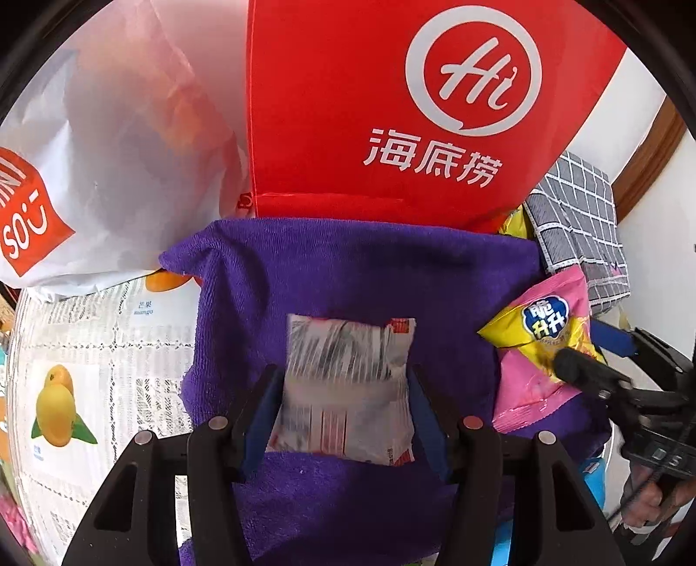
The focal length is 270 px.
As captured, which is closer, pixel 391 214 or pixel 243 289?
pixel 243 289

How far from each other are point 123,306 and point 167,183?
0.102 meters

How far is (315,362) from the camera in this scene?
0.339 ft

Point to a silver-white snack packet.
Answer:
(348,383)

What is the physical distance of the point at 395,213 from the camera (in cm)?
18.4

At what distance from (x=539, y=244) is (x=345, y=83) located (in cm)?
22.3

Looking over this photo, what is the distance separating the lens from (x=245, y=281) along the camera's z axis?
15.4 centimetres

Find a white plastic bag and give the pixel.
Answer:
(100, 173)

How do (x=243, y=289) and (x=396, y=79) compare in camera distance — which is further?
(x=243, y=289)

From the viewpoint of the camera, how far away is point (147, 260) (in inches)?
5.65

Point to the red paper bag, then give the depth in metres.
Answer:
(391, 109), 0.109 metres

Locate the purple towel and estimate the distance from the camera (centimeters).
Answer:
(348,270), 18.7 centimeters

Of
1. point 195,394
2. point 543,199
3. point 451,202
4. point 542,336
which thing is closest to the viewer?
point 195,394

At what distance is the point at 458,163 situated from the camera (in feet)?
0.473

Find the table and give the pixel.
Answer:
(87, 343)

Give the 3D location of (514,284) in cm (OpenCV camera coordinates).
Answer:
(16.2, -1.7, 21.6)

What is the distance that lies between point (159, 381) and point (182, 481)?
6.5 cm

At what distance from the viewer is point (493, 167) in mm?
146

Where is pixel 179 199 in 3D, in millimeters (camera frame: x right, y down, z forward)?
(-99, -62, 131)

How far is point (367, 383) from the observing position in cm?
10.1

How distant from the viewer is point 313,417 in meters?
0.093

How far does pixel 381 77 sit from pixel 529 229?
0.213 m
